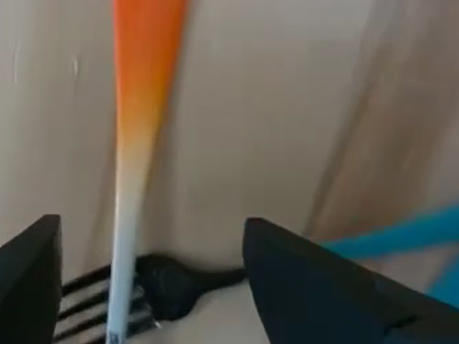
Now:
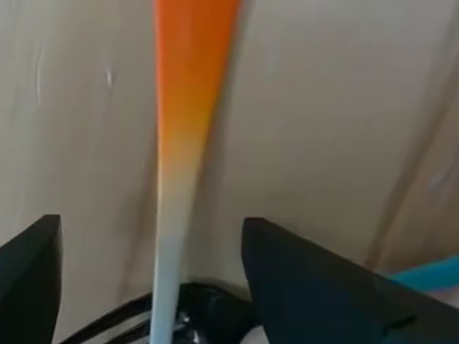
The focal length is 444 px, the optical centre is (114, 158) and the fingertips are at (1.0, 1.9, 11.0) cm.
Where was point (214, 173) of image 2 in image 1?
[168, 157]
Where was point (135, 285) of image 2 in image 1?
[101, 254]
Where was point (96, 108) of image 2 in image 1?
[65, 95]
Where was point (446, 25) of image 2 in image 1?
[365, 22]
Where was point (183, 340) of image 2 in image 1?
[141, 305]
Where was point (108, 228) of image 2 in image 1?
[78, 206]
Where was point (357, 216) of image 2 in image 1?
[294, 194]
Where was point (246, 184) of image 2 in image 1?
[197, 169]
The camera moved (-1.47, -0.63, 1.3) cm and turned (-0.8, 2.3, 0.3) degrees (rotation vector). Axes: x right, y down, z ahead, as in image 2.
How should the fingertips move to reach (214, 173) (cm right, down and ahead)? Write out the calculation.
Match in image 1: (168, 157)
Lens distortion: small
Corrected for the turn = (168, 157) rotated by (0.8, -2.3, -0.3) degrees = (150, 151)
Parallax in x = 150 - 214 = -64 px
Pixels from centre = 150 - 114 = 36 px
Depth = (focal length × move right - pixels from centre × move ahead) / parallax = (444 × (-1.47) - 36 × 1.3) / (-64) = (-652.68 - 46.8) / (-64) = -699.48 / (-64) = 10.9 cm
Right of the camera = (x - centre x) × depth / focal length = (214 - 114) × 10.9 / 444 = 2.5 cm
Down from the camera = (y - centre y) × depth / focal length = (173 - 158) × 10.9 / 444 = 0.4 cm
From the fingertips = (right, down, depth) - fingertips = (2.5, 0.4, 10.9) - (1.0, 1.9, 11.0) = (1.5, -1.5, -0.1) cm
Between the fingers? maybe
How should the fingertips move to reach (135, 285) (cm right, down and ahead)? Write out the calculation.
Match in image 1: (101, 254)
Lens distortion: small
Corrected for the turn = (101, 254) rotated by (0.8, -2.3, -0.3) degrees = (84, 248)
Parallax in x = 84 - 135 = -51 px
Pixels from centre = 84 - 114 = -30 px
Depth = (focal length × move right - pixels from centre × move ahead) / parallax = (444 × (-1.47) - (-30) × 1.3) / (-51) = (-652.68 - (-39)) / (-51) = -613.68 / (-51) = 12.0 cm
Right of the camera = (x - centre x) × depth / focal length = (135 - 114) × 12.0 / 444 = 0.6 cm
Down from the camera = (y - centre y) × depth / focal length = (285 - 158) × 12.0 / 444 = 3.4 cm
From the fingertips = (right, down, depth) - fingertips = (0.6, 3.4, 12.0) - (1.0, 1.9, 11.0) = (-0.4, 1.5, 1.0) cm
Between the fingers? no
